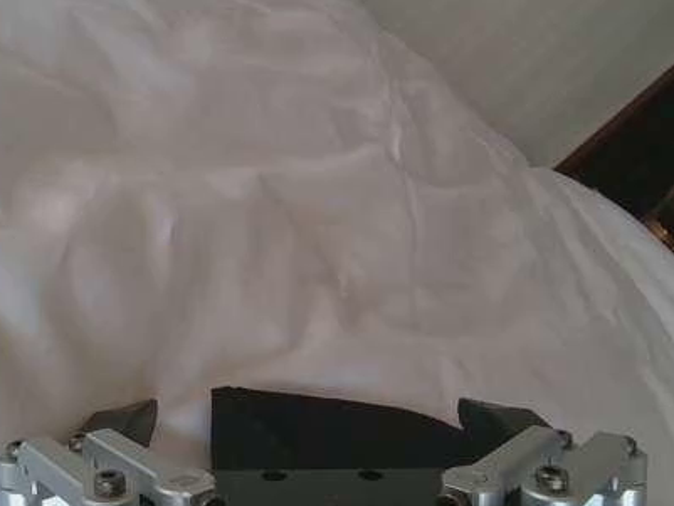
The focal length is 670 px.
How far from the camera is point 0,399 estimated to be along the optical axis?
0.15m

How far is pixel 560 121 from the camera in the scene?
360.8 centimetres

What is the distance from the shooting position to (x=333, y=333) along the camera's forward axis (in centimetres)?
29.3

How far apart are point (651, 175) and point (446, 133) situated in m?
2.94

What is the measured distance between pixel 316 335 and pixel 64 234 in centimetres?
11.9

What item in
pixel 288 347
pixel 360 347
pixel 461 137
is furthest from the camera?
pixel 461 137

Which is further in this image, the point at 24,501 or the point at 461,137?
the point at 461,137

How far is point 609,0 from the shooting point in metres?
3.31

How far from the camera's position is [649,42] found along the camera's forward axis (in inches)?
134.43

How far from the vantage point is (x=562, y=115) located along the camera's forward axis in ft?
11.77

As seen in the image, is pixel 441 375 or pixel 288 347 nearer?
pixel 288 347

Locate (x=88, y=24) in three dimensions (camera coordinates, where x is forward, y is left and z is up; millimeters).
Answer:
(332, 129, 119)

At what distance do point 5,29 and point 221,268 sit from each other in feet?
0.46

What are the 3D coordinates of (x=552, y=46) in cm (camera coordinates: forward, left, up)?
(340.9, -106.1, 102.9)

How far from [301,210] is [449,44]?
324.1cm

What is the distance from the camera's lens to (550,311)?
61.6cm

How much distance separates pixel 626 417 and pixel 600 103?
10.892ft

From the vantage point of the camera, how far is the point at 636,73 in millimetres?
3488

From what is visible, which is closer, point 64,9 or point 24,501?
point 24,501

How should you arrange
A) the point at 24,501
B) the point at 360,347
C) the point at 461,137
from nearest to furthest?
the point at 24,501
the point at 360,347
the point at 461,137

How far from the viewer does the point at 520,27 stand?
3.36m

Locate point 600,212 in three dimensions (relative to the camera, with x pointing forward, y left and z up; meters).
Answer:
(1.487, -0.566, 0.087)

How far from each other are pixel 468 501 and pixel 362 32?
3.028ft
